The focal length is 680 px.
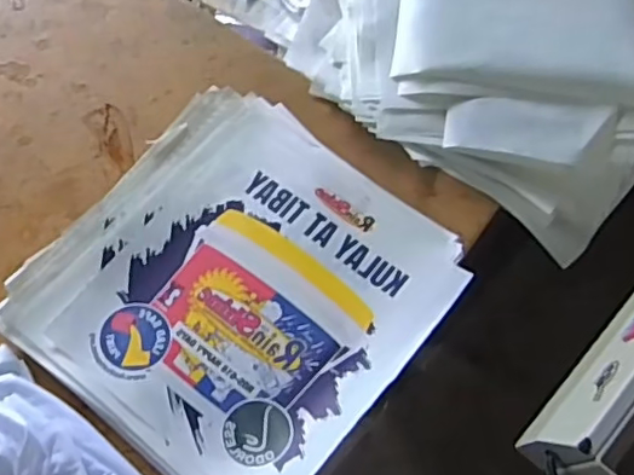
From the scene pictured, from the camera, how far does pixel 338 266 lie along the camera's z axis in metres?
0.780

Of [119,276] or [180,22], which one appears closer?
[119,276]

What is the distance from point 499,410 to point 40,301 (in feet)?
3.256

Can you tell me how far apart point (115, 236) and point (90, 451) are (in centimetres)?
24.3

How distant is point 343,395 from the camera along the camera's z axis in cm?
70.1

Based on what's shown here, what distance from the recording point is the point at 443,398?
1406 mm

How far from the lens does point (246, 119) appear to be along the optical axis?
0.851 meters

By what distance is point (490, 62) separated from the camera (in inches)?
35.41

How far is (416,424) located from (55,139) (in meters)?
0.916

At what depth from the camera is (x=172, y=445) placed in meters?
0.667

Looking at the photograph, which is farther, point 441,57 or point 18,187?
point 441,57

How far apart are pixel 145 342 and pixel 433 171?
411 mm

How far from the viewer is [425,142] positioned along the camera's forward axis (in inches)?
34.40

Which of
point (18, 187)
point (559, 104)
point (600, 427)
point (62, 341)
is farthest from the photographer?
point (559, 104)

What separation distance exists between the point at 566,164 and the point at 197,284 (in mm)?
470

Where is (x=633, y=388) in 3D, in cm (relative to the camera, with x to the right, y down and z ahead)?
(27.6, 13.4, 60.9)

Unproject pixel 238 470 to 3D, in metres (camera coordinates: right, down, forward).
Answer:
(-0.078, 0.236, 0.658)

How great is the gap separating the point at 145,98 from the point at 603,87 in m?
0.566

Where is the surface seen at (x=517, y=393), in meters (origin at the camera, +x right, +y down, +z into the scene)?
(0.406, 0.321, 1.393)

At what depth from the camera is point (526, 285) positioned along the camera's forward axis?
1.466 m

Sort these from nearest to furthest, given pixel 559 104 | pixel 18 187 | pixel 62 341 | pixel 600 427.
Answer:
pixel 600 427 → pixel 62 341 → pixel 18 187 → pixel 559 104

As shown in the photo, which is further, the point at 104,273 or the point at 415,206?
the point at 415,206

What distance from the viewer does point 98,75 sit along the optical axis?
88.2 centimetres
